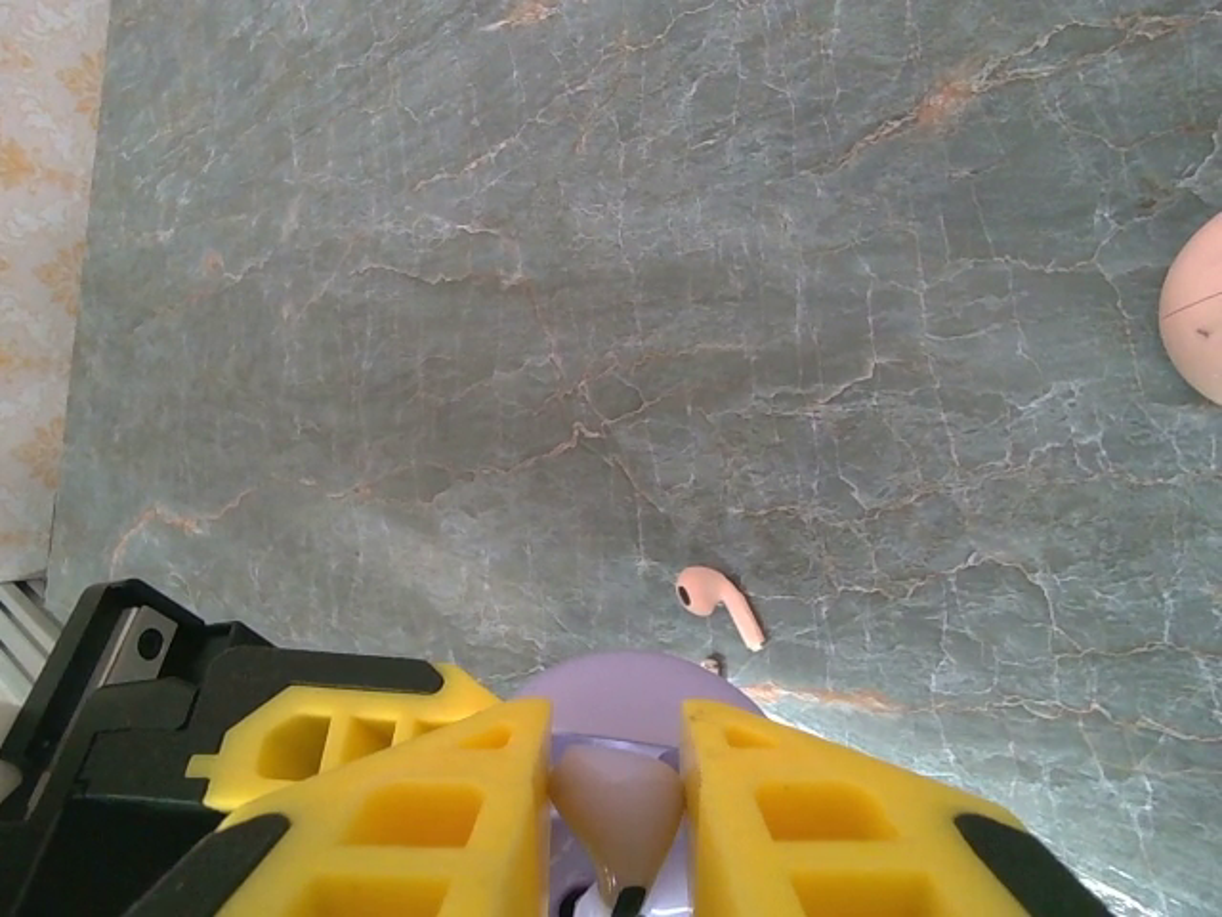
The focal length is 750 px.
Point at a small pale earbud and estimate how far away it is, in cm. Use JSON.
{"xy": [701, 587], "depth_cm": 23.0}
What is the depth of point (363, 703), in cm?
12.4
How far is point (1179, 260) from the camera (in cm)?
16.0
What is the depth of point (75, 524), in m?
0.52
